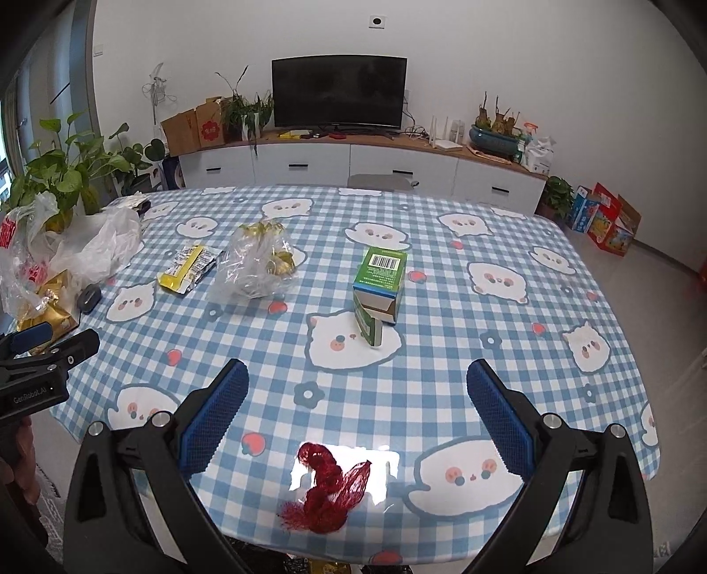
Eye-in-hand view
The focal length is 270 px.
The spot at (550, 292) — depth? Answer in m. The depth is 0.361 m.
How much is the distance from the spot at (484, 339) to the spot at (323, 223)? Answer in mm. That's roughly 314 mm.
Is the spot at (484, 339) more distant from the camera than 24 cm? Yes.
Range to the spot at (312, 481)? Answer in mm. The camera is 184 mm from the spot at (312, 481).
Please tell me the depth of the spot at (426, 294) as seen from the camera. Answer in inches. It's about 13.7 in away.
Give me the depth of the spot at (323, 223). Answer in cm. It's 45.5 cm away.
